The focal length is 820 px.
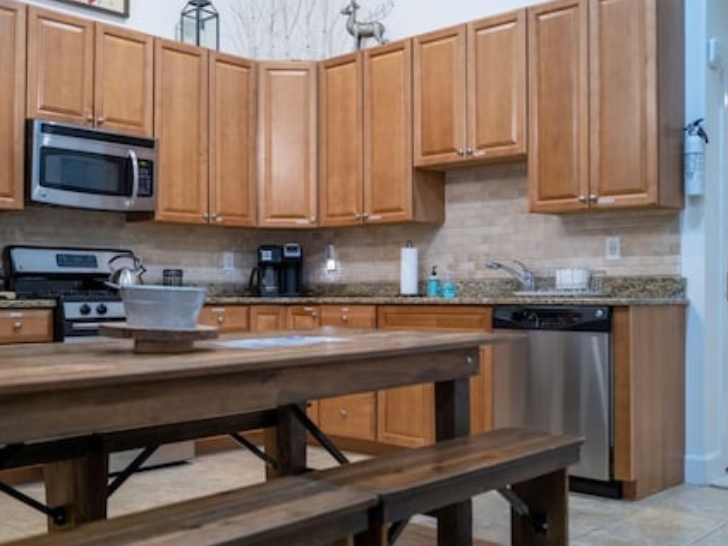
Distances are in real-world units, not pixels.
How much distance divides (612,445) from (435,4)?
3.02 metres

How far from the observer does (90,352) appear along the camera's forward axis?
2.20 metres

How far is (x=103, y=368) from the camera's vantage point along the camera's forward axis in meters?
1.78

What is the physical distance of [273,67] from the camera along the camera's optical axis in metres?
5.38

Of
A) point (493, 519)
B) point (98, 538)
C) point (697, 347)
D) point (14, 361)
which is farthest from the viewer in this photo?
point (697, 347)

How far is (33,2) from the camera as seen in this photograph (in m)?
4.72

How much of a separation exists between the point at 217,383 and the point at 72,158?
9.23 ft

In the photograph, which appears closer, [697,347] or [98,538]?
[98,538]

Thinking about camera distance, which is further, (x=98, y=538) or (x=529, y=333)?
(x=529, y=333)

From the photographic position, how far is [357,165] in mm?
5197

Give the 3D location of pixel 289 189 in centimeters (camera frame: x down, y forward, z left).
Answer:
(-54, 535, 49)

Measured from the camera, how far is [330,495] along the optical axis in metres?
1.97

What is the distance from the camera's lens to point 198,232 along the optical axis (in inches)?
215

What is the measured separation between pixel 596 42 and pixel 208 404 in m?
3.01

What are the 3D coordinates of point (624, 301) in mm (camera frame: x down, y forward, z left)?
(127, 3667, -1155)

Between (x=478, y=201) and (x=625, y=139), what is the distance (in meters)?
1.17

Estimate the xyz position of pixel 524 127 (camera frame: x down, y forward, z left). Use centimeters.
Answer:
(-78, 442, -86)

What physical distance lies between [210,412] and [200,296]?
1.14 feet

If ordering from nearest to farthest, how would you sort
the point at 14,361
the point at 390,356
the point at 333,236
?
the point at 14,361
the point at 390,356
the point at 333,236

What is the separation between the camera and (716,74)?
13.8ft

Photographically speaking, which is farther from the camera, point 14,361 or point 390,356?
point 390,356

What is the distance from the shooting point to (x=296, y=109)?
5.38m

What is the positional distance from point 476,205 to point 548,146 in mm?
809
